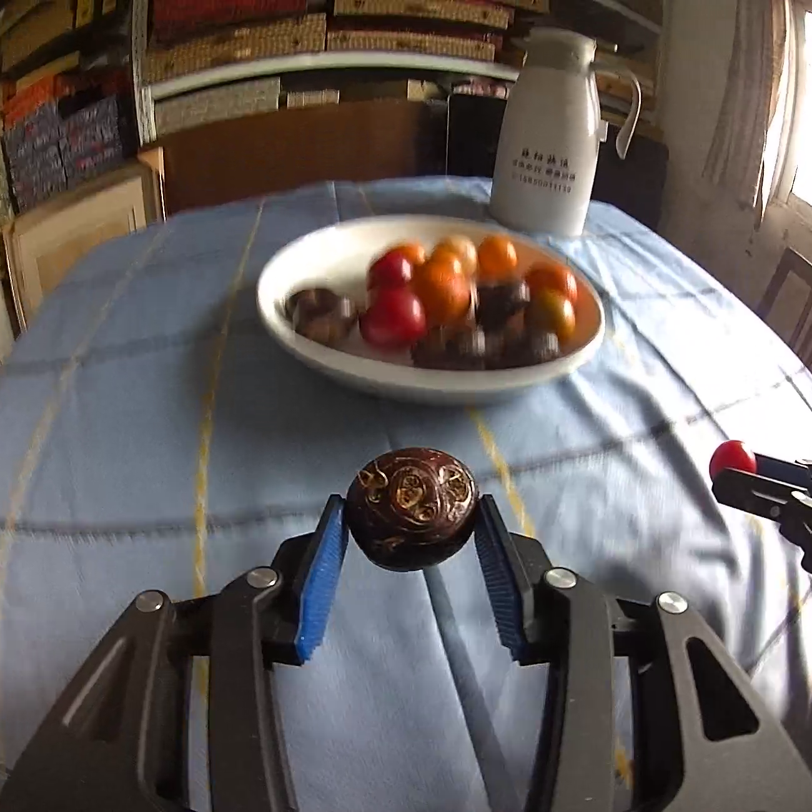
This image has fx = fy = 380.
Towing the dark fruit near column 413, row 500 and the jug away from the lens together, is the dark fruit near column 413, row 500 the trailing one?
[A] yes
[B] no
A
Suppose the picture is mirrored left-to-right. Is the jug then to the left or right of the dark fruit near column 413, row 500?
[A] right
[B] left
B
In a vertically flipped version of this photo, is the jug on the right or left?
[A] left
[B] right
B
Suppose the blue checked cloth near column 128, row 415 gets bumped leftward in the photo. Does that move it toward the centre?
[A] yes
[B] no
B
